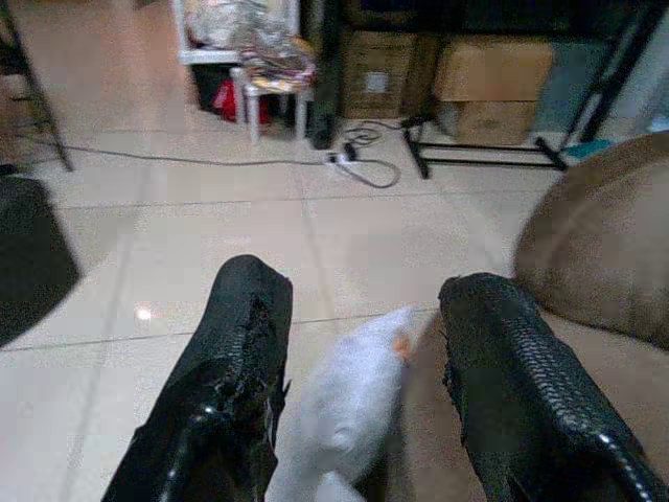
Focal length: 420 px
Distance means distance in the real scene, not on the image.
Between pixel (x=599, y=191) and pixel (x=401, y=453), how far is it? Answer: 455 millimetres
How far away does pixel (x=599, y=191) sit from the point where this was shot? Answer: 607 millimetres
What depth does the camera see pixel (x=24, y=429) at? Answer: 877 millimetres
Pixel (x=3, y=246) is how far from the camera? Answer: 923 millimetres
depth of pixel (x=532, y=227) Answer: 676 millimetres
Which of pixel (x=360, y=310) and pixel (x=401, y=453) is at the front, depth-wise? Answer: pixel (x=401, y=453)
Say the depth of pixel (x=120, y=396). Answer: 938 millimetres
